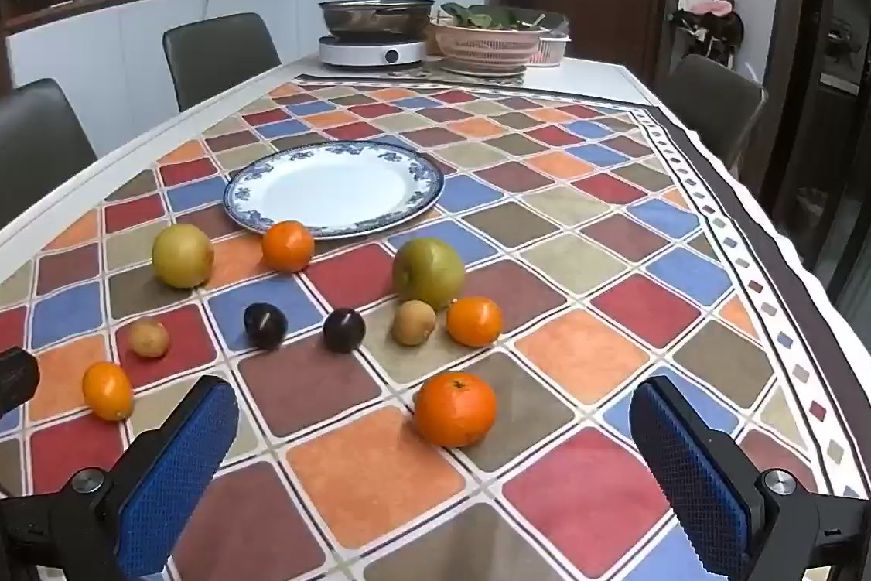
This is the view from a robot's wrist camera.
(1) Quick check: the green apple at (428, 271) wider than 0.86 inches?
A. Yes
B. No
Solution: A.
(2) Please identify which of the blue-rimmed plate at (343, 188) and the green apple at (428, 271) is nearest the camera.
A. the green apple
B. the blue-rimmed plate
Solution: A.
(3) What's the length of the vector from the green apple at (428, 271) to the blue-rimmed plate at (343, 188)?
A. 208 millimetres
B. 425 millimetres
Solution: A.
